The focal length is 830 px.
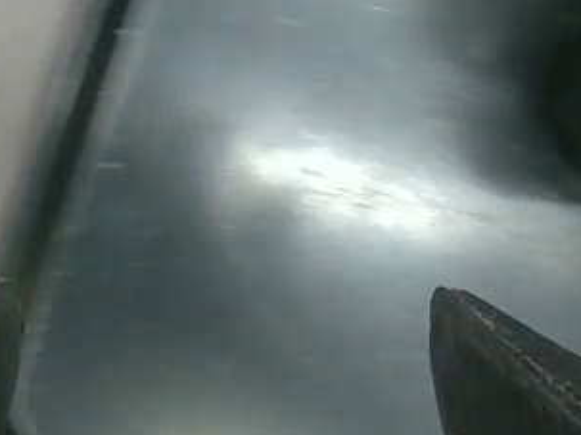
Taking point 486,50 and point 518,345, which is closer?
point 518,345

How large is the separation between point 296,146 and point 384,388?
0.309 feet

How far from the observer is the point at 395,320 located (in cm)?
30.7

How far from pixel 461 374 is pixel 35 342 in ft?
0.663

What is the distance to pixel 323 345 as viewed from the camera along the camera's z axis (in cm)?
30.5

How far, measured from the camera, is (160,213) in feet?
0.968

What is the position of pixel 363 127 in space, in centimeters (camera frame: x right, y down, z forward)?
(2.6, -3.3, 30.1)

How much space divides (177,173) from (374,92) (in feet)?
0.252

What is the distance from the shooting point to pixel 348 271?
0.304 meters

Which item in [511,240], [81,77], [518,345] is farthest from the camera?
[511,240]

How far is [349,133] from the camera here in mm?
301

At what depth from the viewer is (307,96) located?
0.298m

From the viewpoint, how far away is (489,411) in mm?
116

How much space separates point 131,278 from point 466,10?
15.5 centimetres

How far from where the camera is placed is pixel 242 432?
11.96 inches

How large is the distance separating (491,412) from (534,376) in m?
0.017

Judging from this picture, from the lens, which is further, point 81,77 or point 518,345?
point 81,77

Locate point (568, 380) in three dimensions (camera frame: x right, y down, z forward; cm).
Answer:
(3.2, 1.9, 9.8)

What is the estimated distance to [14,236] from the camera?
0.954 ft

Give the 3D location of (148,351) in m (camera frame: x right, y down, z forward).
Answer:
(-0.052, 0.048, 0.298)

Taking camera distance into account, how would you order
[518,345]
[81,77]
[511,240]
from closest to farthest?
1. [518,345]
2. [81,77]
3. [511,240]

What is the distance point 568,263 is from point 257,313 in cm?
11.6

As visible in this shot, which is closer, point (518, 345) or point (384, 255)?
point (518, 345)
